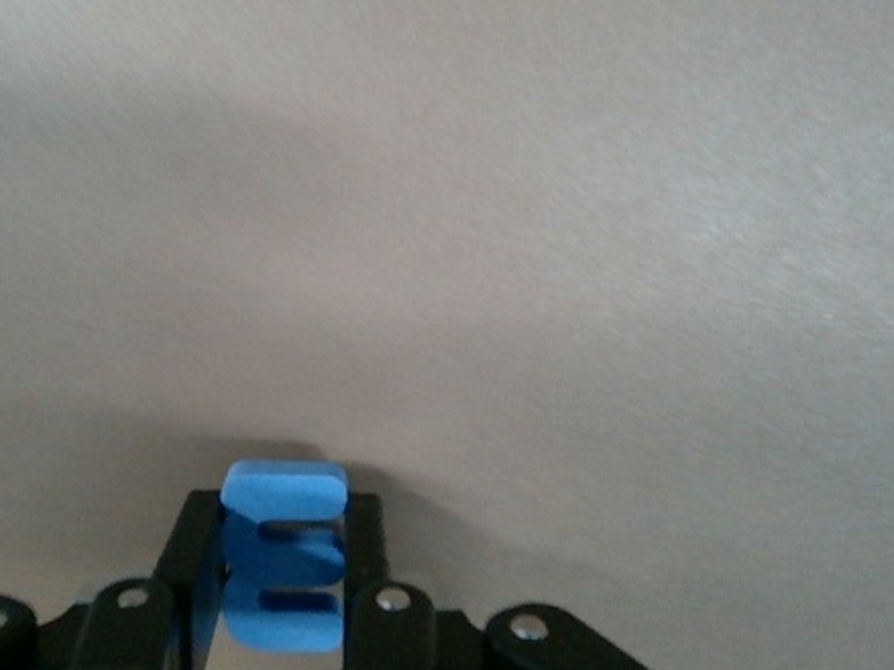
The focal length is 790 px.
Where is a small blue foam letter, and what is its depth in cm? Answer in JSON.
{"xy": [280, 506], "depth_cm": 14.7}
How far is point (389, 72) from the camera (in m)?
0.159
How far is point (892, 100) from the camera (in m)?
0.155
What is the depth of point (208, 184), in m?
0.164
